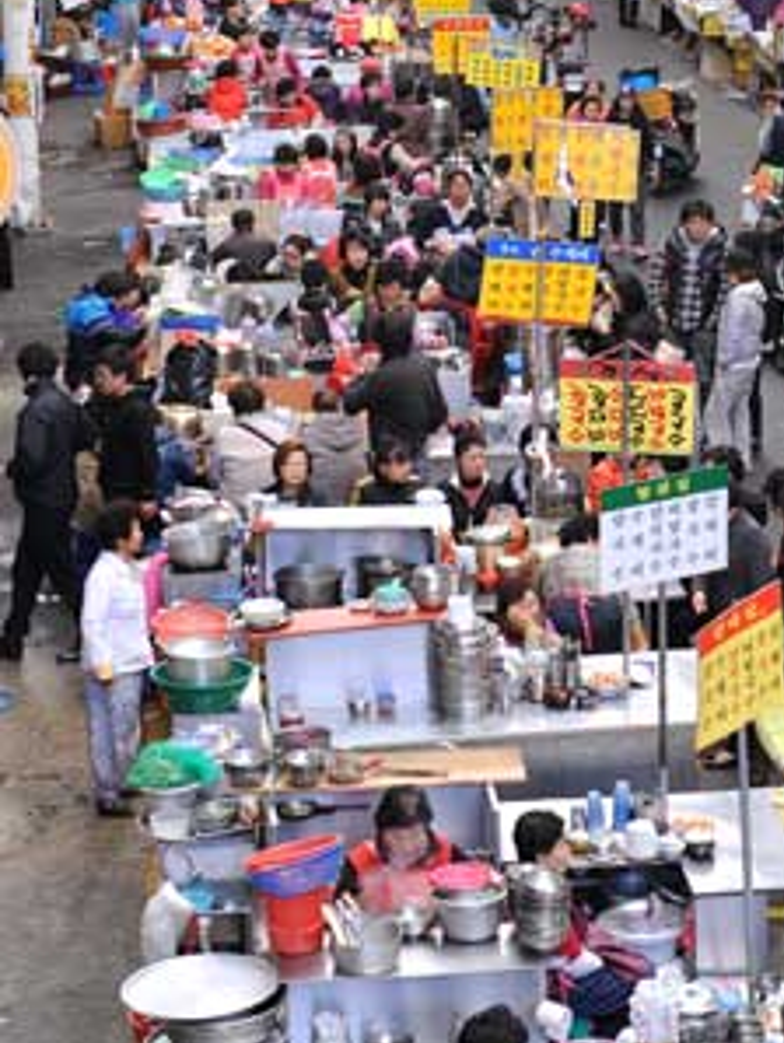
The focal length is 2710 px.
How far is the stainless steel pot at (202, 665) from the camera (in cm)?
1089.8
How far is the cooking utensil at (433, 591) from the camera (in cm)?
1102.3
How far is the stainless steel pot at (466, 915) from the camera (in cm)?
875.8
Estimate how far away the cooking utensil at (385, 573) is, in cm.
1178.1
